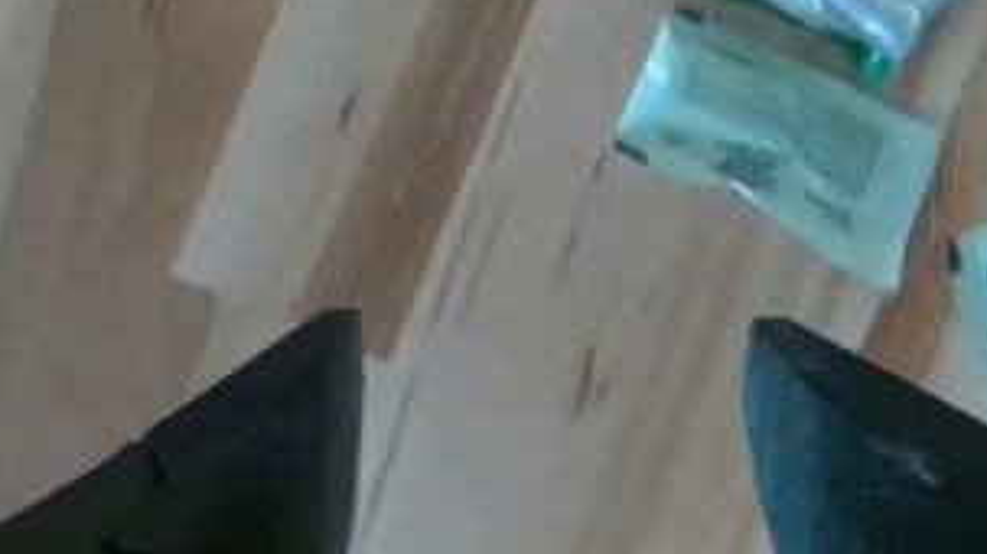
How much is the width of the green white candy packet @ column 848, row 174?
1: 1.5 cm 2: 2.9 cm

2

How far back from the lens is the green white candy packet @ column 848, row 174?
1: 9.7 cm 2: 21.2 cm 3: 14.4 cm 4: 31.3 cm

2

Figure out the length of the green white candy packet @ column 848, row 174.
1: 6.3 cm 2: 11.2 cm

1

